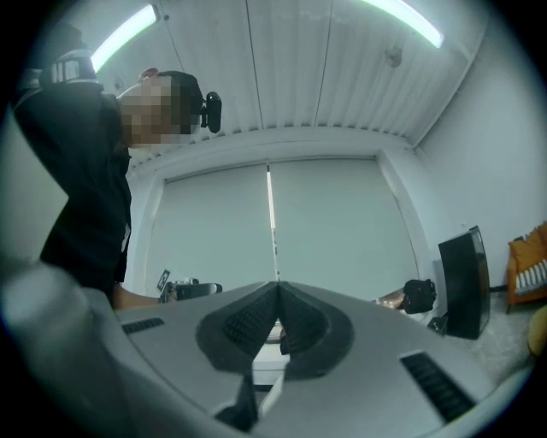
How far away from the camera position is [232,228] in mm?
1364

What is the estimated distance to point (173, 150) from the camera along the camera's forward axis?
155.2 centimetres

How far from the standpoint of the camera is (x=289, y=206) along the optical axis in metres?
1.448

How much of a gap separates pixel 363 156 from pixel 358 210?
40.18 inches

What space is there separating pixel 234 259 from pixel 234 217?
0.465 meters

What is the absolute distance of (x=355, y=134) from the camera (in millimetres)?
1563

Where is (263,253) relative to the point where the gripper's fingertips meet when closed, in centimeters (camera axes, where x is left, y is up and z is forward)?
(15.6, -29.4, 115.2)

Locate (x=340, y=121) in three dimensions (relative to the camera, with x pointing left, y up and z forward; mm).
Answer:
(-862, 1384, 1486)

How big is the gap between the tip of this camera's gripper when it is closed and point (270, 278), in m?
1.181

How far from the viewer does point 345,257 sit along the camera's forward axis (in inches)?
47.84

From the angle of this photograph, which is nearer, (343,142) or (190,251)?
(190,251)

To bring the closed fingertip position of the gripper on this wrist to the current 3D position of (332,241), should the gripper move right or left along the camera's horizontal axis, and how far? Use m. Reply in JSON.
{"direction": "right", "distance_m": 0.549}

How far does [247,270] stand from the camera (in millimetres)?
1197

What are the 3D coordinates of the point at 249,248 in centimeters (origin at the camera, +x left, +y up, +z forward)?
(31.5, -30.2, 128.0)

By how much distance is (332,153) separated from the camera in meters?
1.704

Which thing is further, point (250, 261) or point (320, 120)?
point (320, 120)

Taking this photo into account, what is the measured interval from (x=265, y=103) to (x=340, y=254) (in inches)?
75.46

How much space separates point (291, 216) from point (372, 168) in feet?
4.975

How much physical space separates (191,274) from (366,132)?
305.4 cm

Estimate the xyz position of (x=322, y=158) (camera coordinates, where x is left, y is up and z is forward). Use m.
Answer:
(-0.619, 0.877, 1.731)

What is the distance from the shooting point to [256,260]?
48.54 inches

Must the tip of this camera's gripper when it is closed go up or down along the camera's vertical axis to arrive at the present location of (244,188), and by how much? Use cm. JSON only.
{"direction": "up", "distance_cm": 43.3}

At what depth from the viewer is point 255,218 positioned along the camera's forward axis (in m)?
1.403

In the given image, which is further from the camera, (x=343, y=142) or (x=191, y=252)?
(x=343, y=142)

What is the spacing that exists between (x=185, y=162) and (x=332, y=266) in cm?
236.8
